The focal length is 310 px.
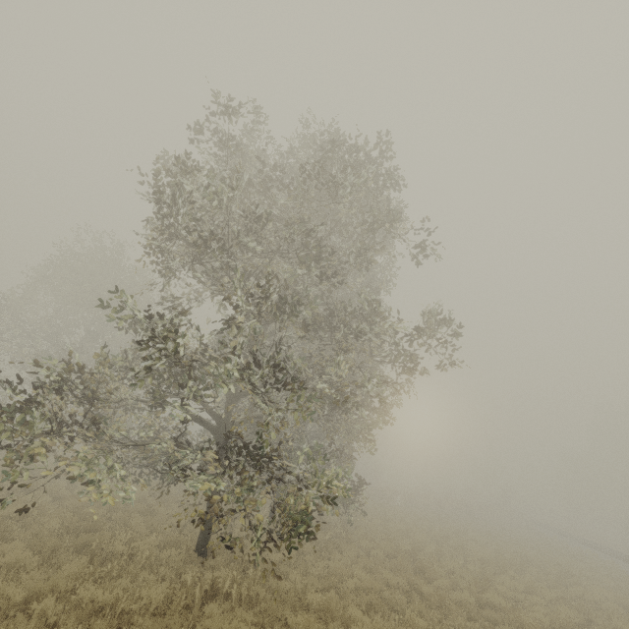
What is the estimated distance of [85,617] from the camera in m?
5.88

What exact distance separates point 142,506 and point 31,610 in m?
8.70

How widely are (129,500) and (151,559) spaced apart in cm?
313

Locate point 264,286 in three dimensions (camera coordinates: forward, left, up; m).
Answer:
(8.88, 1.40, 0.79)

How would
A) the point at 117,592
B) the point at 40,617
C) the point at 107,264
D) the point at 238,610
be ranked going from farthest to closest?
the point at 107,264, the point at 238,610, the point at 117,592, the point at 40,617

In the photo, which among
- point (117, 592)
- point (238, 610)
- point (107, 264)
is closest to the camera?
point (117, 592)

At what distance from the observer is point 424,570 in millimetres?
13023

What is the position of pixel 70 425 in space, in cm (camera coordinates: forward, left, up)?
(800, 621, -281)

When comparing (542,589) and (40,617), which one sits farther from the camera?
(542,589)

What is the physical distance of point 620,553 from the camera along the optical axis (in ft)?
86.7

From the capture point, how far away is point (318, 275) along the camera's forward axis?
8.77 metres

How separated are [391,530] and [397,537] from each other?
1.93 meters

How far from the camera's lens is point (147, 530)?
10461mm

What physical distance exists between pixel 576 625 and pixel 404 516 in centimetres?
1588

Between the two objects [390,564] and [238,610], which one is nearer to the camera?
[238,610]

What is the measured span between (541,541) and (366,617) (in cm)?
2772

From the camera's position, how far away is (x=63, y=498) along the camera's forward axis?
485 inches

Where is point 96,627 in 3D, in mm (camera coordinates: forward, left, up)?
(5234, 3623, -5210)

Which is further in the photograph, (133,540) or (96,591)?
(133,540)

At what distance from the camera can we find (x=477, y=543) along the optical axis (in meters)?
19.4

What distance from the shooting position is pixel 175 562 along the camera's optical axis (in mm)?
8656
